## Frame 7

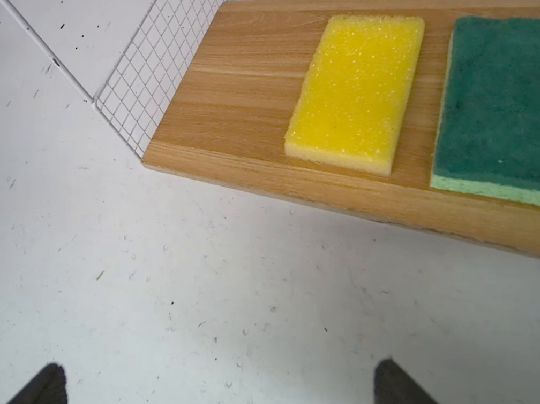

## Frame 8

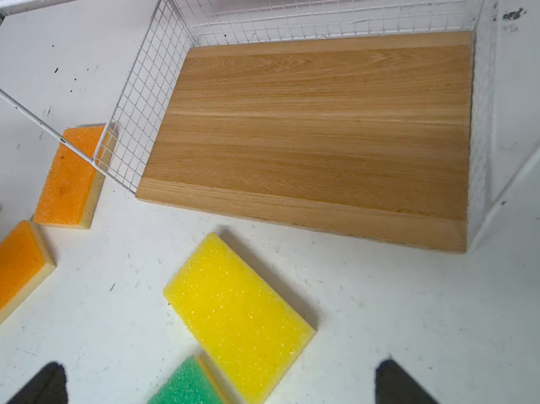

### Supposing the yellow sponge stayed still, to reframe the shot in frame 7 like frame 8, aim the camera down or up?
up

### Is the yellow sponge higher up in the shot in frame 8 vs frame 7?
no

